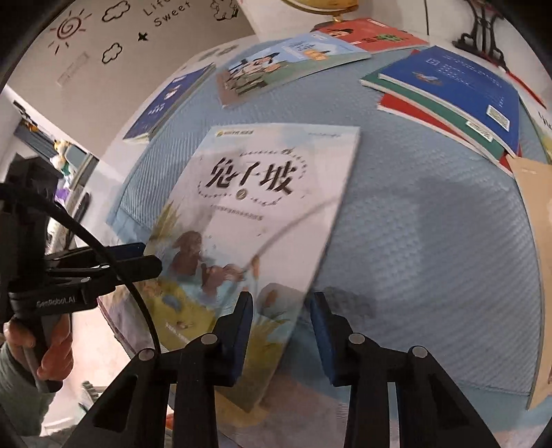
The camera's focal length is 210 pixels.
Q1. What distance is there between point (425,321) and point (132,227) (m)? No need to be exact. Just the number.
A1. 0.28

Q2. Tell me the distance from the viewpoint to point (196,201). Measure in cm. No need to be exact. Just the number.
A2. 17

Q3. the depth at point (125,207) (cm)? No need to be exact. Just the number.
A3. 23

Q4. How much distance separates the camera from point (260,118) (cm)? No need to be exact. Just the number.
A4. 18

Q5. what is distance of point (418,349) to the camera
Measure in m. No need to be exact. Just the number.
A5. 0.07

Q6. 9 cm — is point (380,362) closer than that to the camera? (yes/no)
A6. Yes.

